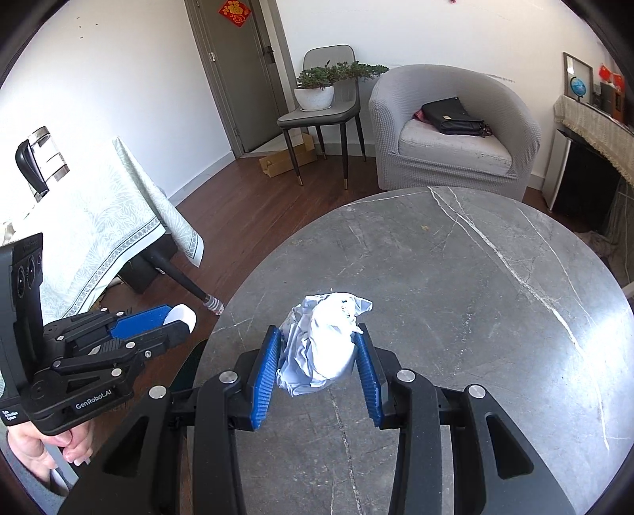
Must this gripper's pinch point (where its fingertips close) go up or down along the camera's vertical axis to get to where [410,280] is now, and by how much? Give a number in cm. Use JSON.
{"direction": "up", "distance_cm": 2.5}

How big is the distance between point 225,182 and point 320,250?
1819 millimetres

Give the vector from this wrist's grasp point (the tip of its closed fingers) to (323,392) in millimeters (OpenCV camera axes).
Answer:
(4, 49, 21)

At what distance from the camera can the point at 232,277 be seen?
39.63 inches

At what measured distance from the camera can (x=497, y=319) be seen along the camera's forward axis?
153 millimetres

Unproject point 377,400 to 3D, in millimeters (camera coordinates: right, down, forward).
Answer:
(20, 43, 69)

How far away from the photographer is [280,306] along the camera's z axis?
207 mm

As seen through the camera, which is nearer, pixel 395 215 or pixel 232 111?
pixel 395 215

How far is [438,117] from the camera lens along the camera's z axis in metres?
0.85

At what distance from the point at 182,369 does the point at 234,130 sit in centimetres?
221.3

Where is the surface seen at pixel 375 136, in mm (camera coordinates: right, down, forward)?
(239, -532, 871)

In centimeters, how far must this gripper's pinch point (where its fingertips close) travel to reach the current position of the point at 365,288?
8.7

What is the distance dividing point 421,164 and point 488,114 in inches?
20.12

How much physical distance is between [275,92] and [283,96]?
0.440ft

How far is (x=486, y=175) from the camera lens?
0.73m

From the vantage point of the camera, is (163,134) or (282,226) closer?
(282,226)

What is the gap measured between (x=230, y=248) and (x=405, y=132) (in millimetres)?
976

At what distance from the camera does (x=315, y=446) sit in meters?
0.12

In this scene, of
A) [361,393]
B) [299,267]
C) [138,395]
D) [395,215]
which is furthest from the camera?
[138,395]

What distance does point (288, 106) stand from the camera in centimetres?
237.8

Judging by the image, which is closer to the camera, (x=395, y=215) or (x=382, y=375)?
(x=382, y=375)

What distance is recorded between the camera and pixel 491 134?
78.1 cm

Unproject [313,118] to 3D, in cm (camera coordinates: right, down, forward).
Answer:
(-1.4, -75.2, 106.7)

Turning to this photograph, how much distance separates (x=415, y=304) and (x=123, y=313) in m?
0.24

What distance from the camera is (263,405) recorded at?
7.6 centimetres

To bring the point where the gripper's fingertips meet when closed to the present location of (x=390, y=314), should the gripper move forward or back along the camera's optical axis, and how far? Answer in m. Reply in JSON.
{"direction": "forward", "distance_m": 0.053}

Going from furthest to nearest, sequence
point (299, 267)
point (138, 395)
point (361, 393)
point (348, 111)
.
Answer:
point (348, 111) → point (138, 395) → point (299, 267) → point (361, 393)
